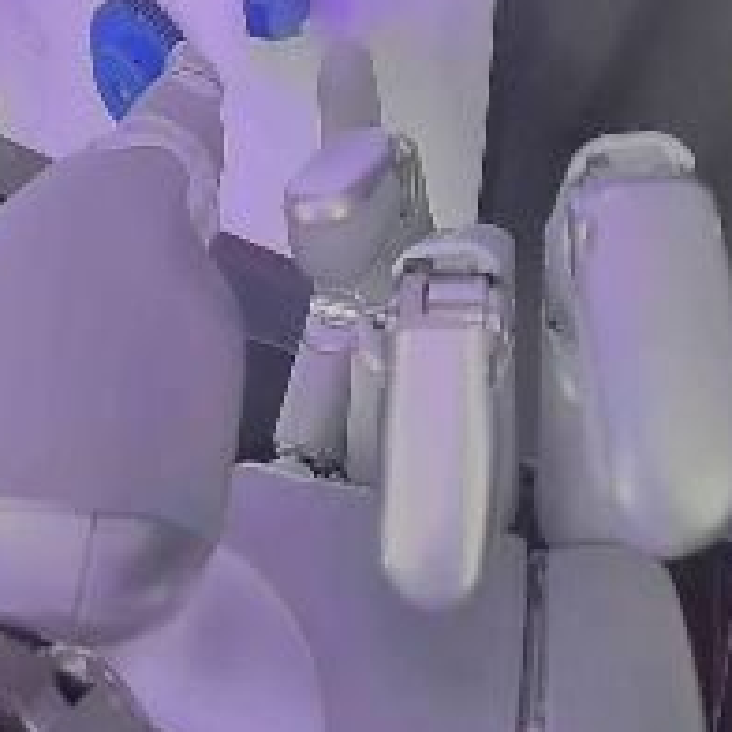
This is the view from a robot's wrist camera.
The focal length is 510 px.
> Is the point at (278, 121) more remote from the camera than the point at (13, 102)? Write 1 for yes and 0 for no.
0
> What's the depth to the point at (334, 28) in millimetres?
139 mm
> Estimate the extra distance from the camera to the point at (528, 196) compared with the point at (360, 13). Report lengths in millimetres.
27 mm
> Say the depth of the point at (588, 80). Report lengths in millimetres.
125 mm
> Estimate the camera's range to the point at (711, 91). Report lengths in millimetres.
112 mm
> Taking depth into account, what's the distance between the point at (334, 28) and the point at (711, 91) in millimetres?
112 mm
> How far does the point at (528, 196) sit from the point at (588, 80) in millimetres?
39 mm
